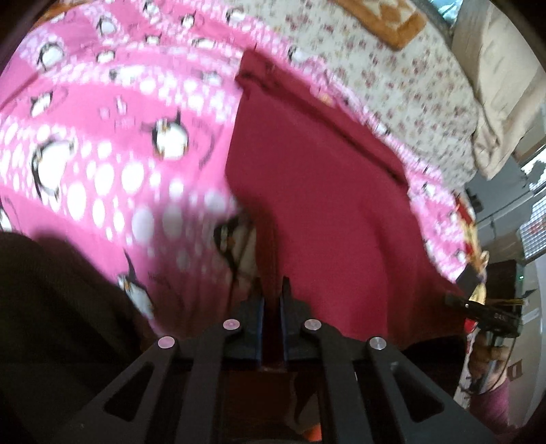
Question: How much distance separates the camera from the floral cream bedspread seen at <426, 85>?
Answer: The depth is 0.425 m.

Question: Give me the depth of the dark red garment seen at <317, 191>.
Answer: Approximately 0.203 m.

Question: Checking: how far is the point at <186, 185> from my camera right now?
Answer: Maybe 0.147 m.

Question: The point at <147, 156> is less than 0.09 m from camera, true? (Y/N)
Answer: N

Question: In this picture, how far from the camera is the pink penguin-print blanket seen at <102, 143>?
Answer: 0.115 m.

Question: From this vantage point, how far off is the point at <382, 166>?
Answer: I'd estimate 0.339 m.

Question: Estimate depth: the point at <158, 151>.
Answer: I'd estimate 0.143 m.

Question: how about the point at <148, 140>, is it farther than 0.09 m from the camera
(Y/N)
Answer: Y

